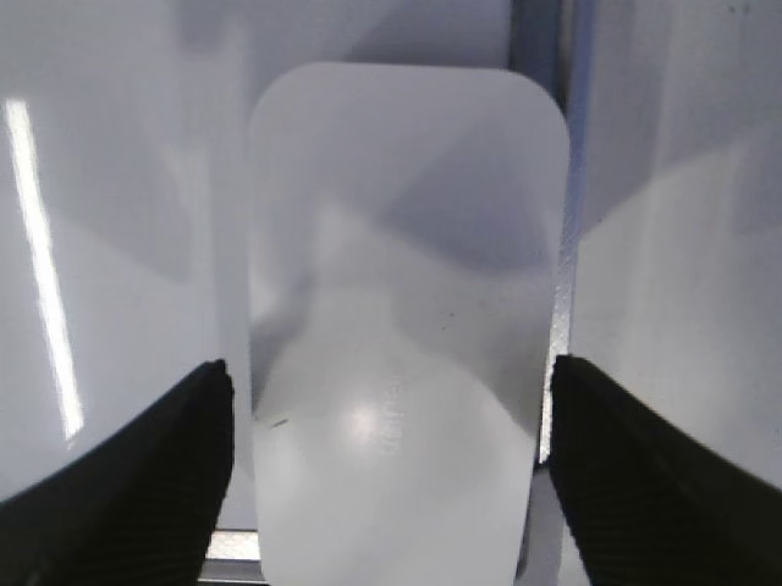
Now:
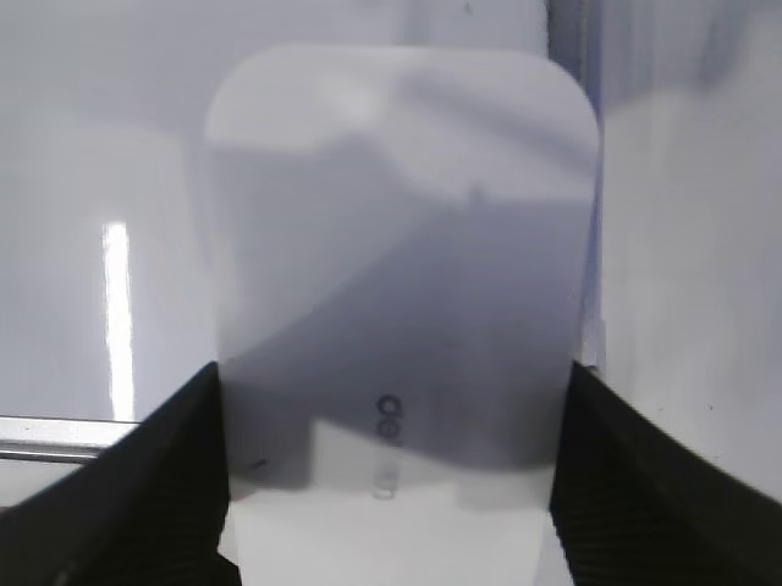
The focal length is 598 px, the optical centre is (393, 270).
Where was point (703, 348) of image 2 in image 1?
[684, 406]
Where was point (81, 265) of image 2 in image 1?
out of view
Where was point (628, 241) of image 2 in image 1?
[602, 280]
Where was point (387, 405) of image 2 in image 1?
moved
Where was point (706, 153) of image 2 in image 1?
[717, 165]
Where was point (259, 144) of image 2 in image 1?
out of view
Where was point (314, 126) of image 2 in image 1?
out of view
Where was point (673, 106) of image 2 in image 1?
[678, 98]
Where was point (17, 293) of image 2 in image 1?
out of view
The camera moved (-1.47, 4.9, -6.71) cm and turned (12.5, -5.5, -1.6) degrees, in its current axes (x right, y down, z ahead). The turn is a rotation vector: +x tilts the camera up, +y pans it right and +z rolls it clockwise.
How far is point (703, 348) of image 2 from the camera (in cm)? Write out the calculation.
Same point in image 1: (684, 406)
Lens distortion: small
Without the rotation = (684, 406) rotated by (-12.5, 5.5, 1.6) degrees = (781, 576)
Disparity in y = 576 − 348 = 228 px
Pixels from centre = 576 − 270 = 306 px
Depth = (focal length × move down − pixels from centre × move ahead) / disparity = (598 × 4.9 − 306 × (-6.71)) / 228 = (2930.2 − (-2053.26)) / 228 = 4983.46 / 228 = 21.9 cm
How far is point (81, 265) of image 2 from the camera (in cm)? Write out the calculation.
Same point in image 1: out of view, so can't triangulate
Depth ≈ 24.7 cm
